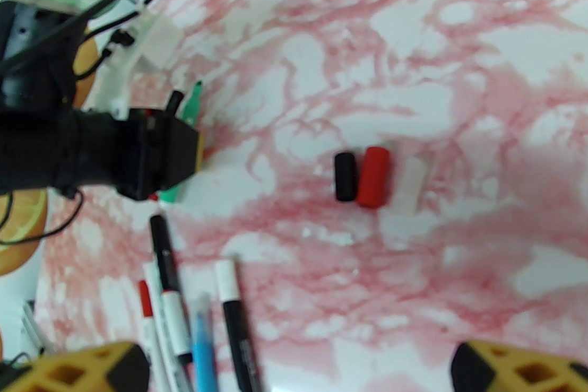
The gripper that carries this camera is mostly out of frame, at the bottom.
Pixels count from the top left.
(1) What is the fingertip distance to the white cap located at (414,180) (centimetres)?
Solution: roughly 15.5 centimetres
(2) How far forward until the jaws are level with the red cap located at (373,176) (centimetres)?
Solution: Close to 14.1 centimetres.
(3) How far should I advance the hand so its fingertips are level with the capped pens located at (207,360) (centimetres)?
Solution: The capped pens located at (207,360) is 10.5 centimetres ahead.
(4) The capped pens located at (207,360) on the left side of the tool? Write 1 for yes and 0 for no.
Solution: 1
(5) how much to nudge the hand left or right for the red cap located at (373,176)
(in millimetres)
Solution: Around 43 millimetres to the right.
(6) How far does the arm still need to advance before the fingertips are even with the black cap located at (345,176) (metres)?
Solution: 0.151 metres ahead.
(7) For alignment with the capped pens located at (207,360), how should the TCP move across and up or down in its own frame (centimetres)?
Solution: Aligning the claw with the capped pens located at (207,360) in the gripper's own frame takes 7.5 centimetres to the left and 14.2 centimetres down.
